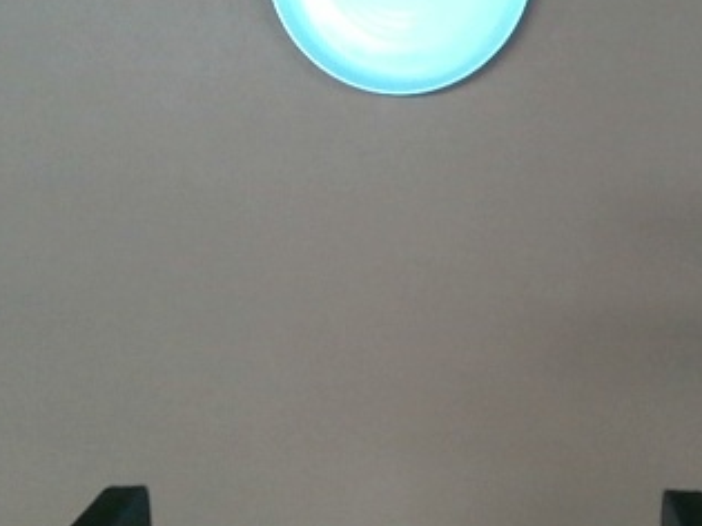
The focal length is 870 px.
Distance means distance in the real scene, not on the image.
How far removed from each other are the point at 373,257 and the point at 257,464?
0.612 ft

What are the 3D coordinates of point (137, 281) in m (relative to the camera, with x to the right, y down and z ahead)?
(-0.159, 0.013, 0.675)

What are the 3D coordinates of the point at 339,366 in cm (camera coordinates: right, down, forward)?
(-0.7, 7.7, 66.1)

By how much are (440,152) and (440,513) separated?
0.905ft

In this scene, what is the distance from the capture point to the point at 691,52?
1.885ft

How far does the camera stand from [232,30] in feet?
2.059

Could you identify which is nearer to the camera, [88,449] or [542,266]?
[542,266]

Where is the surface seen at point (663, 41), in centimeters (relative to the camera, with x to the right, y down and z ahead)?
(21.8, -15.5, 57.7)

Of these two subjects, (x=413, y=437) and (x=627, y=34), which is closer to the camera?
(x=627, y=34)

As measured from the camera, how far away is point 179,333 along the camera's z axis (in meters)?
0.677

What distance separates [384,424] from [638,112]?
29.8 cm

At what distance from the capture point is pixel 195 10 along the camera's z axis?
24.79 inches

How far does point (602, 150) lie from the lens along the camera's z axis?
0.598 m

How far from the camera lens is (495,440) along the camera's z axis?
0.650 metres

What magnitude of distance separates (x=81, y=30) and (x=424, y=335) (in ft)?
1.101

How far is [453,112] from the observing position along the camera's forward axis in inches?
24.07

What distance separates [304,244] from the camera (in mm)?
648

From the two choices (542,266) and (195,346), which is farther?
(195,346)

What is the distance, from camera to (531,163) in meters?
0.608

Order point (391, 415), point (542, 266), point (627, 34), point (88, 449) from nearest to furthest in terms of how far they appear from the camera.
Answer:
point (627, 34) < point (542, 266) < point (391, 415) < point (88, 449)

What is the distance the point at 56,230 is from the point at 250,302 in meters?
0.156

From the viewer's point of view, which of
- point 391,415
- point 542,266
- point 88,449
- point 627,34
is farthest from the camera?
point 88,449

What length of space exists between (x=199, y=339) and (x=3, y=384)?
0.529 feet
